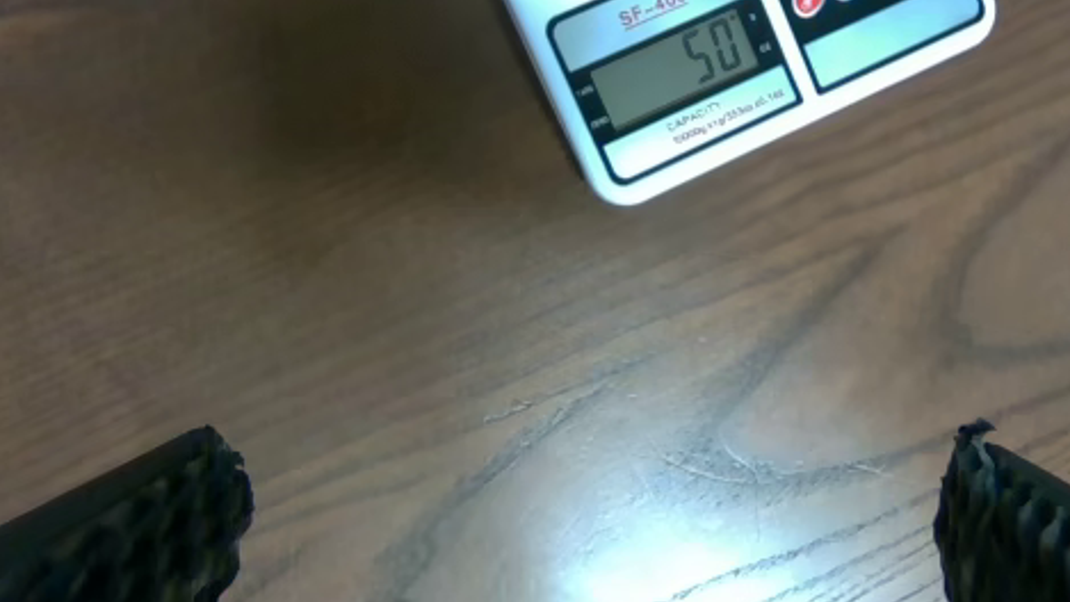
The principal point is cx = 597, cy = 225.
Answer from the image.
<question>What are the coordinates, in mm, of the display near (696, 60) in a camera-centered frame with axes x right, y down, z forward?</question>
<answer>(30, -51, 231)</answer>
